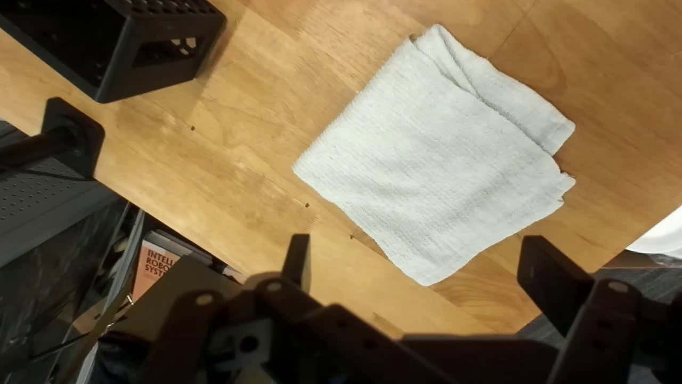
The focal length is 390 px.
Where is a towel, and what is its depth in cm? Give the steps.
Location: (437, 165)
Edges: (376, 241), (519, 82)
Apparent size = √((519 − 376)² + (241 − 82)²) = 214 px
True size ≈ 22.4 cm
Depth = focal length × true size / apparent size = 390 × 22.4 / 214 = 40.8 cm
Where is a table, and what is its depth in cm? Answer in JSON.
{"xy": [250, 134], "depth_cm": 44.0}
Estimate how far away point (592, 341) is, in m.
0.086
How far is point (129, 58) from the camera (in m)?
0.303
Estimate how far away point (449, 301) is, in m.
0.475
